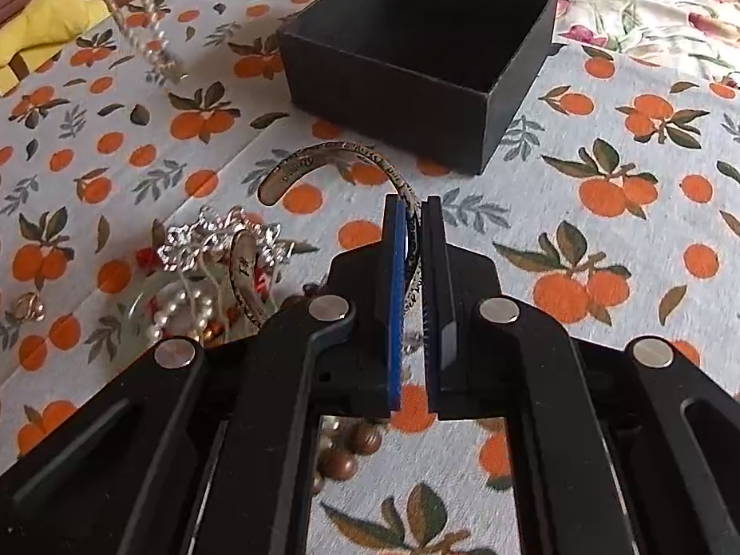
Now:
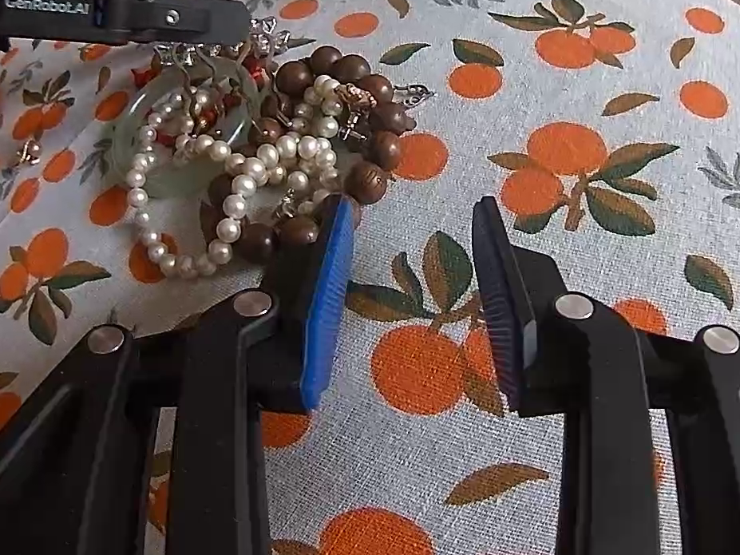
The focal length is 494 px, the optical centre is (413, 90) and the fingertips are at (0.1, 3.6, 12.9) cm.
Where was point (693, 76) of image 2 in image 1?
[675, 334]
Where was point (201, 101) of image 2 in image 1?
[206, 311]
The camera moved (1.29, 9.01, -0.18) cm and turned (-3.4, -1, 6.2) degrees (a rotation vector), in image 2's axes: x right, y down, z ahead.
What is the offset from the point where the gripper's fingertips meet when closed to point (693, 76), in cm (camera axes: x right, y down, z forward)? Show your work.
In image 1: (675, 334)
Lens distortion: too large to triangulate
Estimated depth ≈ 18.1 cm
Right of the camera ≈ 11.6 cm
Down from the camera ≈ -0.6 cm
Offset = (right, down, depth) − fingertips = (11.6, -0.6, 18.1) − (0.1, 3.6, 12.9) = (11.5, -4.2, 5.2) cm
Is that point where the fingertips would close? no
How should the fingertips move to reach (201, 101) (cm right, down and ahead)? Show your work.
In image 1: (206, 311)
Lens distortion: too large to triangulate
Estimated depth ≈ 19.5 cm
Right of the camera ≈ -9.0 cm
Down from the camera ≈ 0.4 cm
Offset = (right, down, depth) − fingertips = (-9.0, 0.4, 19.5) − (0.1, 3.6, 12.9) = (-9.1, -3.2, 6.6) cm
Is that point where the fingertips would close? no
